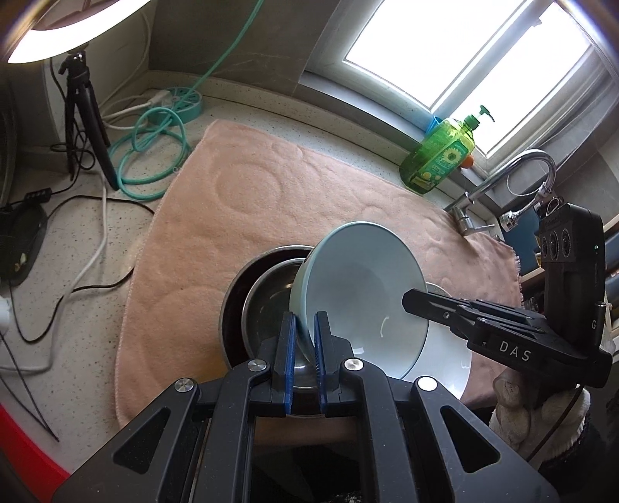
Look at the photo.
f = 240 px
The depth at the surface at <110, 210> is 23.9 cm.
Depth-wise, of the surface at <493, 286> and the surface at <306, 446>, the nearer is the surface at <306, 446>.
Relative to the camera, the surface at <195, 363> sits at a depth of 19.5 cm.
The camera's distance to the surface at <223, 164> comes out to 29.8 cm.
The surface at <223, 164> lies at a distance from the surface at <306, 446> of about 37.0 cm.
